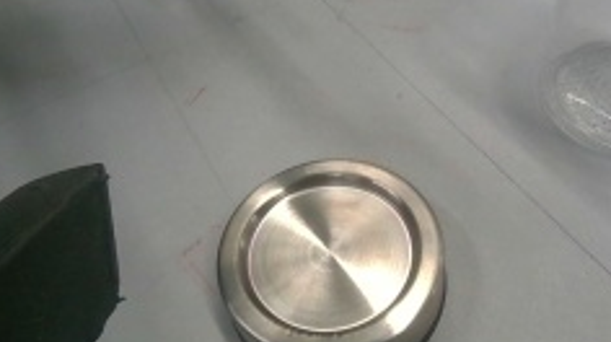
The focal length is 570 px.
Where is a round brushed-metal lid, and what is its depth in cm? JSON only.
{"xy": [332, 262], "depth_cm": 17.3}
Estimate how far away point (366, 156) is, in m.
0.223
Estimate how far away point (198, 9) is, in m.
0.298
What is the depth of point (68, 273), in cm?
7.3
